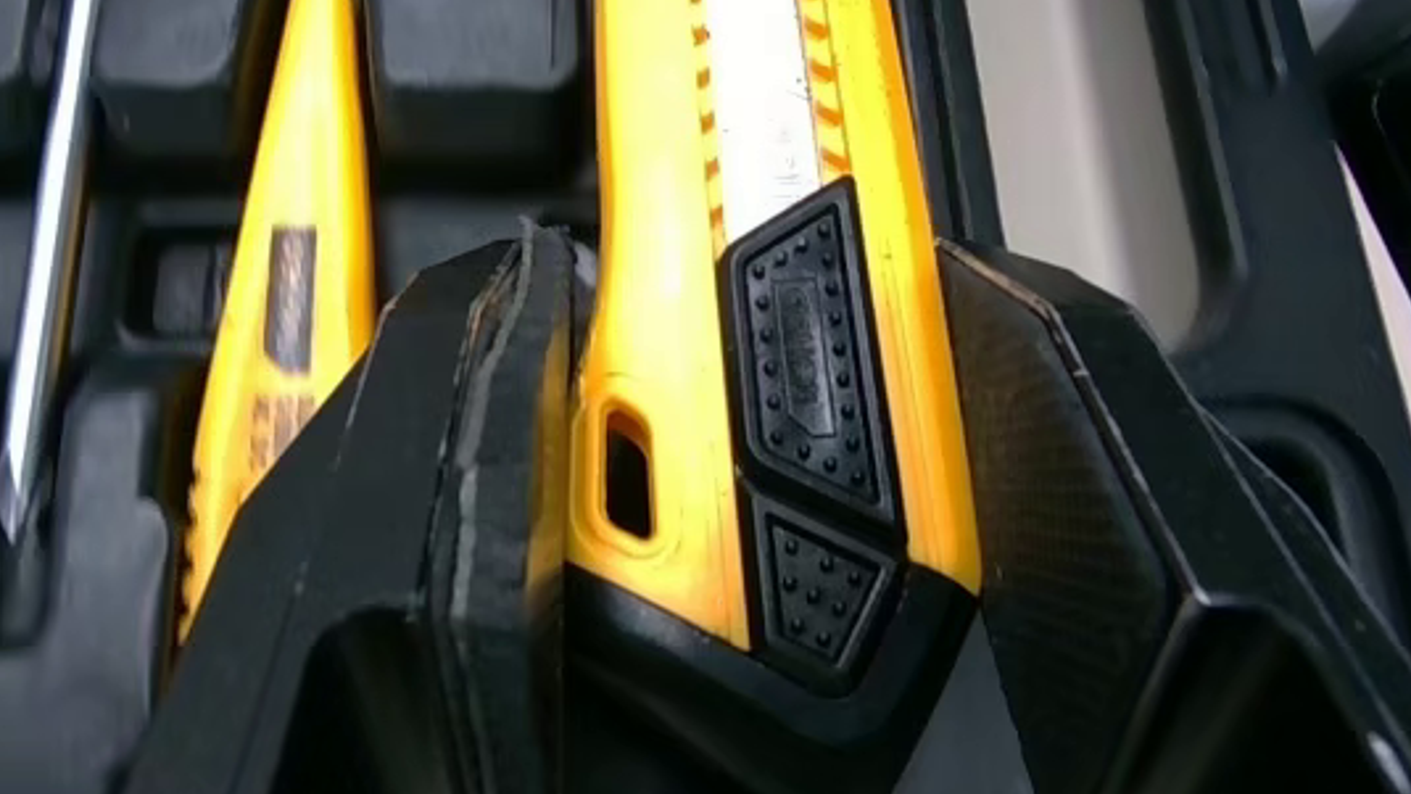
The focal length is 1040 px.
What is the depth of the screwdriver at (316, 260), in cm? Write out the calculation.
True size ≈ 1.2 cm
Edge pixels: (238, 244), (372, 272)
Size in the image = √((372 − 238)² + (272 − 244)²) = 137 px
Depth = focal length × true size / size in the image = 1040 × 1.2 / 137 = 9.1 cm
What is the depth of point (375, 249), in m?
0.11
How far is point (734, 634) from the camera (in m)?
0.08
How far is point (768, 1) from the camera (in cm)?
10.8
